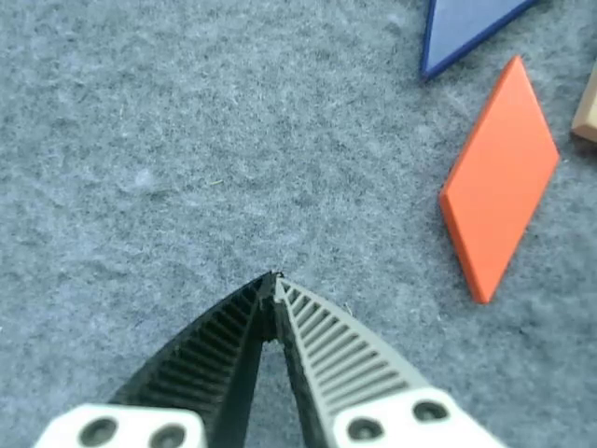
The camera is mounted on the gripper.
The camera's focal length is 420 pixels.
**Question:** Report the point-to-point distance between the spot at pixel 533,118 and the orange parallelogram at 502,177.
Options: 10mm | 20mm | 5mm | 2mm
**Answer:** 20mm

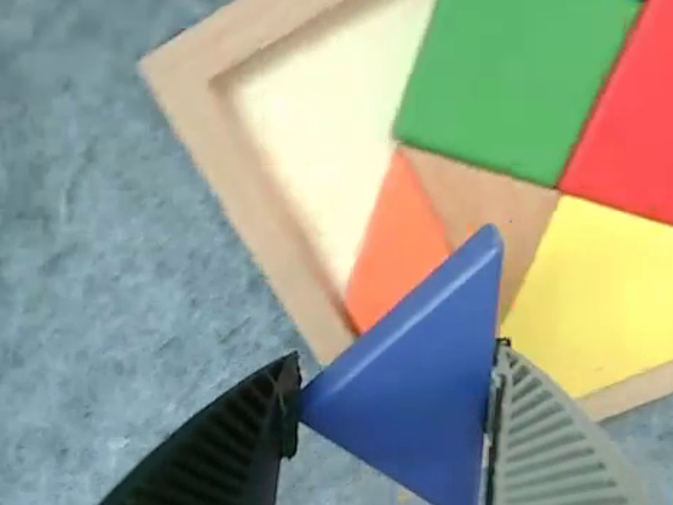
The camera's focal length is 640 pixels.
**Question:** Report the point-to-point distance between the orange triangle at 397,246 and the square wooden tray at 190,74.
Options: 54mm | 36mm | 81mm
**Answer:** 54mm

